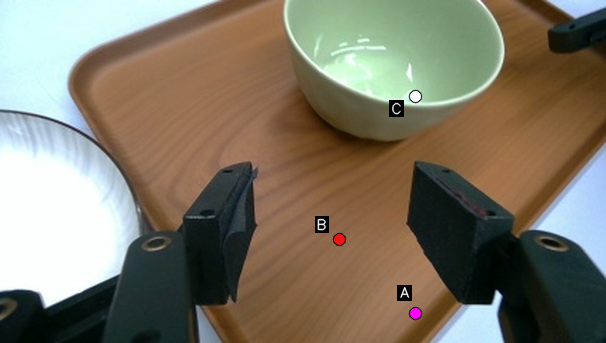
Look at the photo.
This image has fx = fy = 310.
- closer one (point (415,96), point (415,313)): Point (415,313).
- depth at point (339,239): 177 millimeters.
